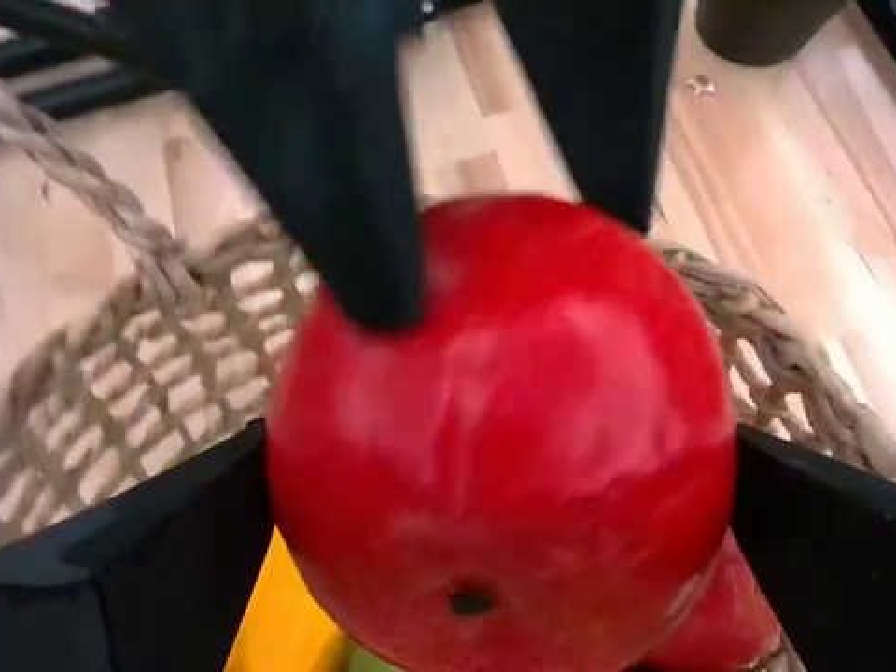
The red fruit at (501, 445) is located 32 mm from the end effector's fingertips.
